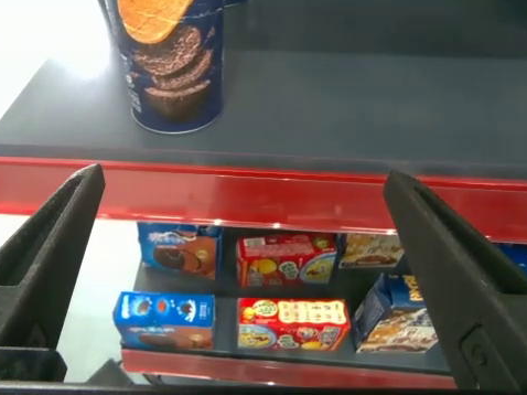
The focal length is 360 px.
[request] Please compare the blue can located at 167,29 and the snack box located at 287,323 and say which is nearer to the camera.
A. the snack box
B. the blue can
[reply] B
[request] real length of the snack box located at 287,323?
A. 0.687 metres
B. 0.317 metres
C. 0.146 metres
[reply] C
